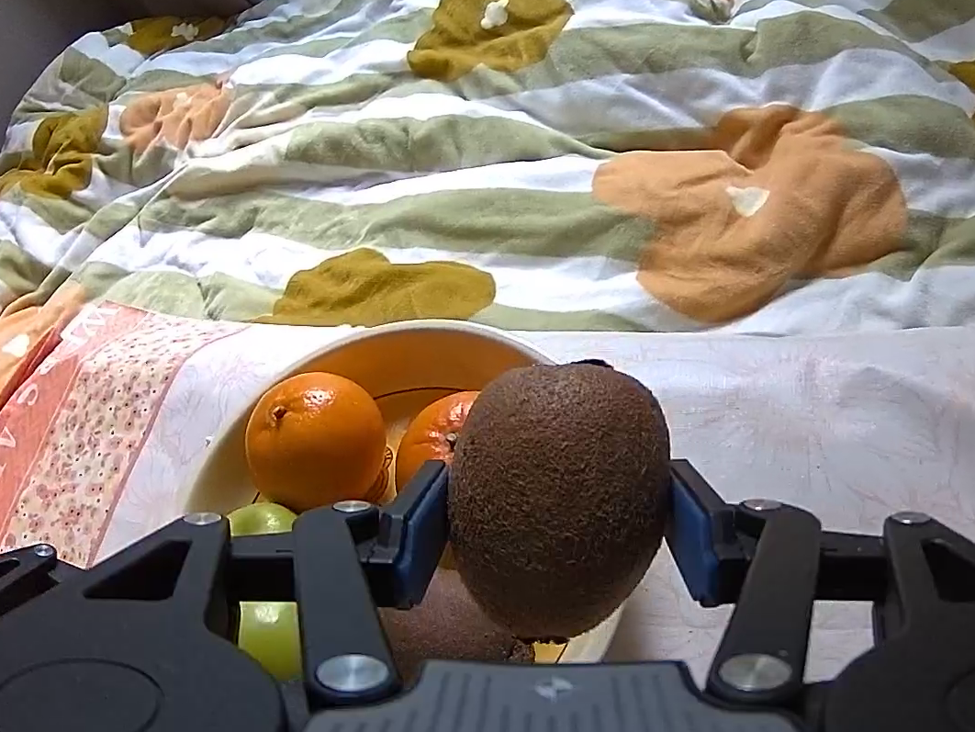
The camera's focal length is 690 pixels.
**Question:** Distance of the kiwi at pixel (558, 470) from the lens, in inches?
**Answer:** Somewhere near 4.6 in.

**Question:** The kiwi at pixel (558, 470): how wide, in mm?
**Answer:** About 40 mm, judging by the image.

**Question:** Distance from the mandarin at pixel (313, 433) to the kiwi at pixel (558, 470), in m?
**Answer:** About 0.169 m apart.

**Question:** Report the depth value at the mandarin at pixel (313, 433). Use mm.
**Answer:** 255 mm, roughly.

